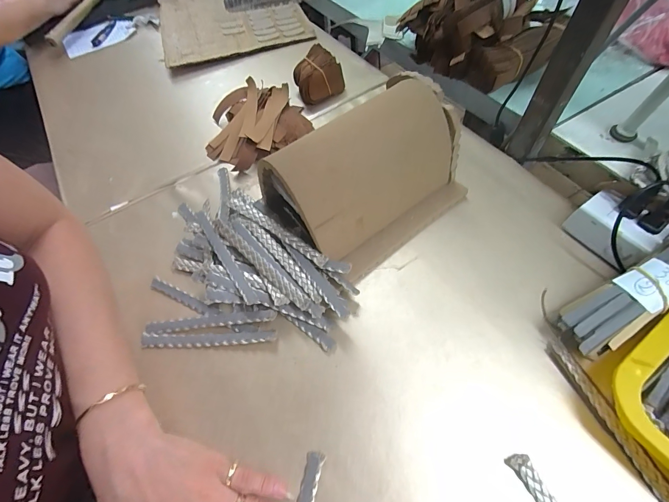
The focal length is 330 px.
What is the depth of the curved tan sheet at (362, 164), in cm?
35.6
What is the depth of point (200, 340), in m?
0.33
